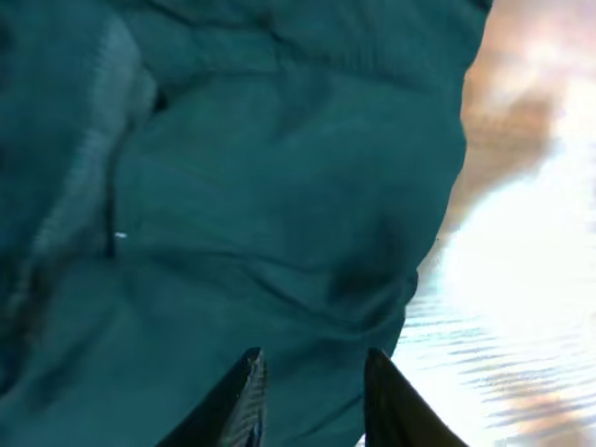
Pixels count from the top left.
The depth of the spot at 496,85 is 29.6 centimeters.
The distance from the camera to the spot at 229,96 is 24.5 centimeters.
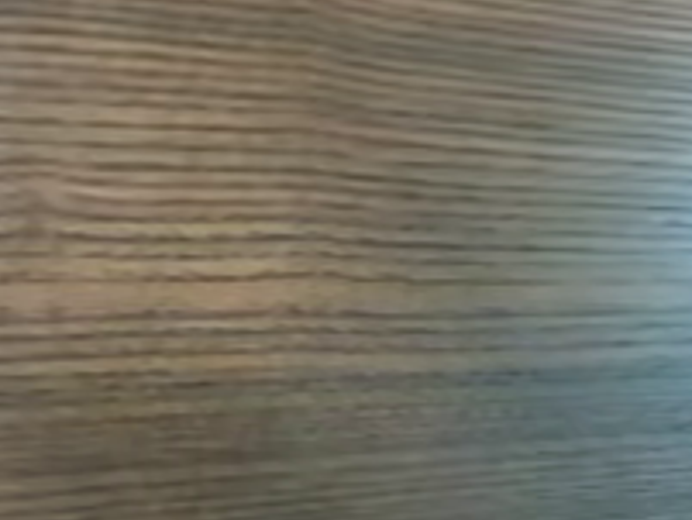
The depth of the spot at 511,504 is 20.4 centimeters.
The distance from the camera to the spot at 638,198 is 20.4 centimeters.
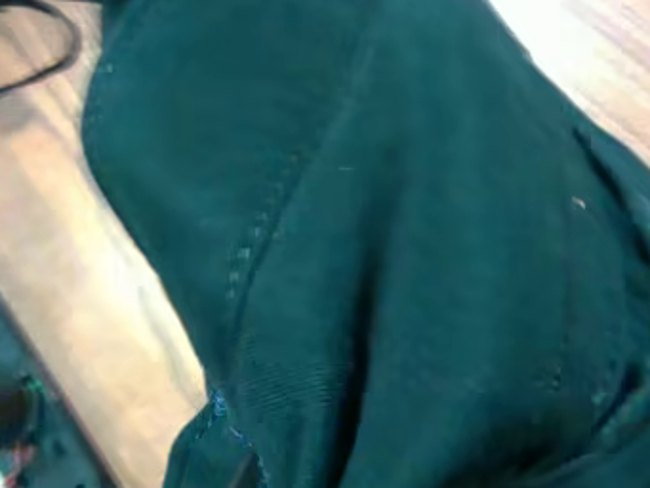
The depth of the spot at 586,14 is 46.4 centimeters.
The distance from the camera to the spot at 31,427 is 47.0 centimeters.
